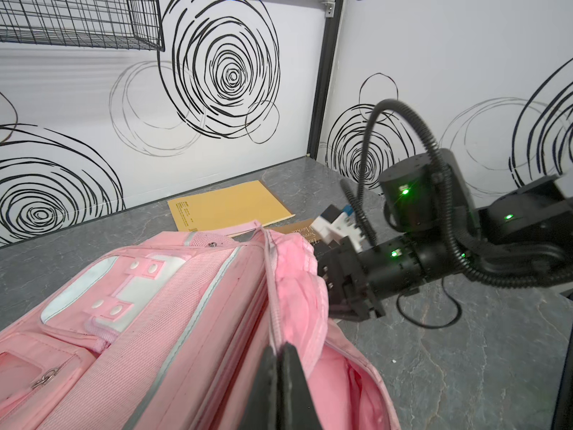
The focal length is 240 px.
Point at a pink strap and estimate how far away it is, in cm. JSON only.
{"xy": [245, 227], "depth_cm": 52.4}
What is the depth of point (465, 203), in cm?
21.4
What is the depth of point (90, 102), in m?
0.464
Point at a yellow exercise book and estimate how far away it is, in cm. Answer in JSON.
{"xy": [230, 206], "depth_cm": 57.9}
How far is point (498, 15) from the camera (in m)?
0.448
